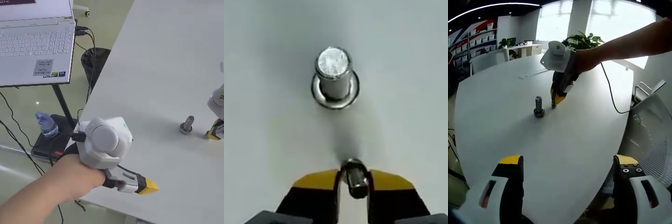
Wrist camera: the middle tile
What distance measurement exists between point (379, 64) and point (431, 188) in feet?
0.392

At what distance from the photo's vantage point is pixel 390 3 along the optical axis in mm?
159

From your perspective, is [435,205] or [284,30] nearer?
[435,205]

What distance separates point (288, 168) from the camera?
0.145m

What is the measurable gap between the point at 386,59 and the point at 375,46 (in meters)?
0.016

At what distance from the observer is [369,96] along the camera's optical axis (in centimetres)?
14.9

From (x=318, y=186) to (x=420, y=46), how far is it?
0.480ft

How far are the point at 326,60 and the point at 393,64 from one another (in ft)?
0.285

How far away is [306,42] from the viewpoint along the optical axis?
0.513ft

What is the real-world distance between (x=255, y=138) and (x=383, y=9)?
0.171 m

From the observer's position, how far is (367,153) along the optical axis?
0.473 feet

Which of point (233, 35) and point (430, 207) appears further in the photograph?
point (233, 35)

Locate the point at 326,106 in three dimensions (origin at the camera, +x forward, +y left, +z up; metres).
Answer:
(0.133, 0.007, 0.004)

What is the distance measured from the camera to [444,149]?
0.141 meters

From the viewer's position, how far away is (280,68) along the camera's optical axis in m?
0.155

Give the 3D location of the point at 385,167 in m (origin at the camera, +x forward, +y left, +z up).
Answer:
(0.142, -0.039, -0.046)

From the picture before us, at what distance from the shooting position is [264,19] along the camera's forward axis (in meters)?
0.161

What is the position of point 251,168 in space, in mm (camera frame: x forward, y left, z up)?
(146, 74, -51)

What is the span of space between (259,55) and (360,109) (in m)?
0.104

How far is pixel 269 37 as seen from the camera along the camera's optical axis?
0.158 meters
